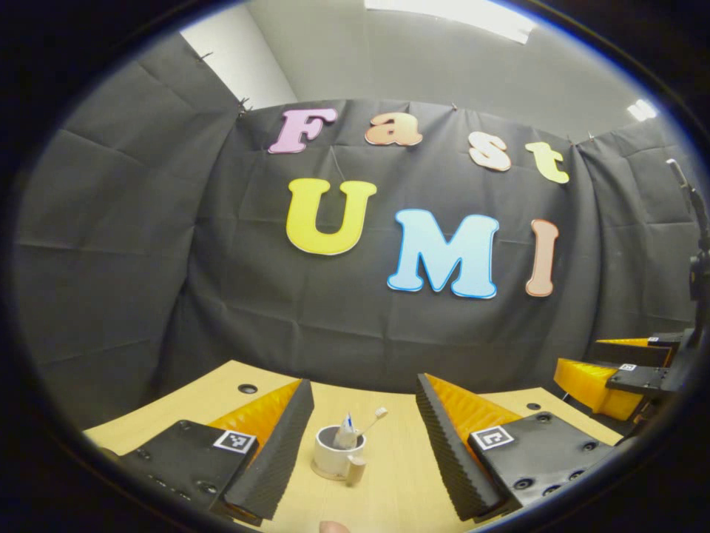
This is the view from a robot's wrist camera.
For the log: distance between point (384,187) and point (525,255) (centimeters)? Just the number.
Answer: 70.5
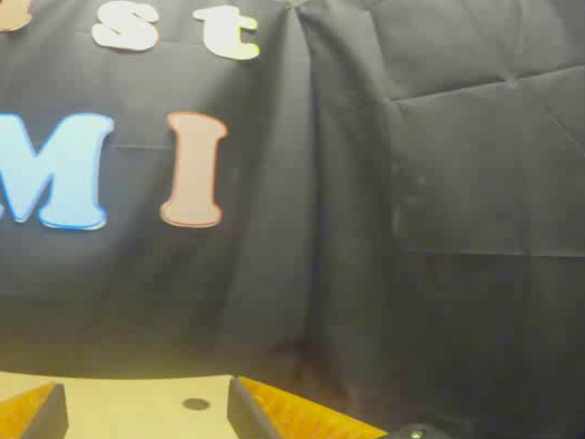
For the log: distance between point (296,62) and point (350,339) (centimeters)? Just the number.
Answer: 89.5
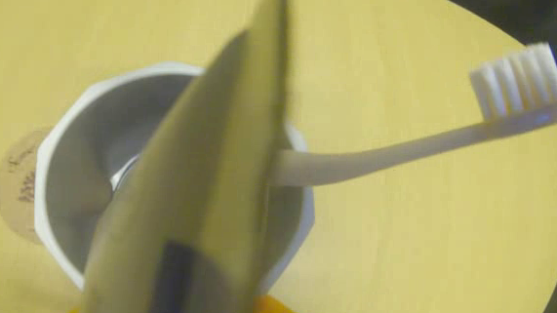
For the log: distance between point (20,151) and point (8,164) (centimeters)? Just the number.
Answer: 1.5
